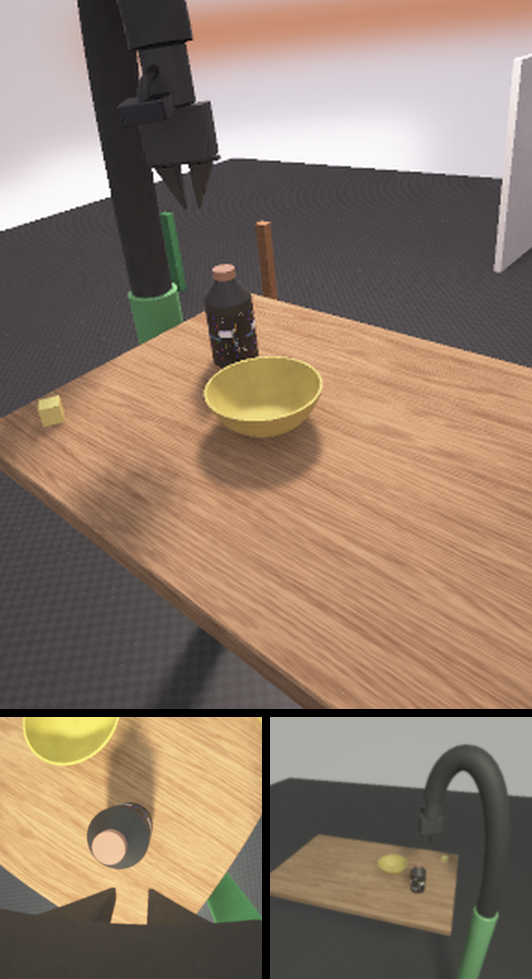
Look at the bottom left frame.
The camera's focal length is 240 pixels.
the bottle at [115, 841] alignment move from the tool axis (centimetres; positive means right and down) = (-2, -1)
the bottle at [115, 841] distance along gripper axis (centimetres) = 9
